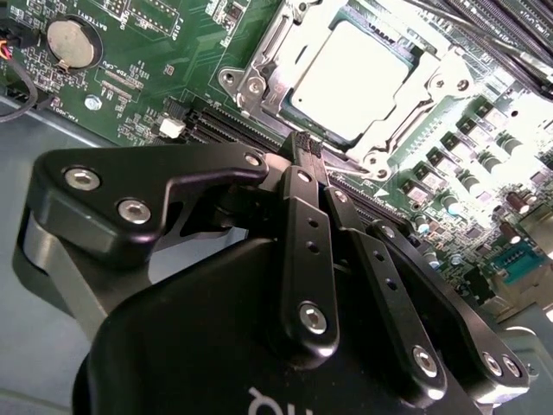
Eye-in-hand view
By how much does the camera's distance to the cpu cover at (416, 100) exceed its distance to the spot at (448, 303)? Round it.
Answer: About 2 inches
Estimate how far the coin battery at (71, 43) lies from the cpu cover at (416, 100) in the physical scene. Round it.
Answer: About 6 inches
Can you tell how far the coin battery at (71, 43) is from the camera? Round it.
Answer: About 6 inches
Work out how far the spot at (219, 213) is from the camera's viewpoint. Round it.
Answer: About 4 inches
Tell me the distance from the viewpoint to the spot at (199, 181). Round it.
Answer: About 4 inches
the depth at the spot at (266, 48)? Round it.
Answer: About 6 inches
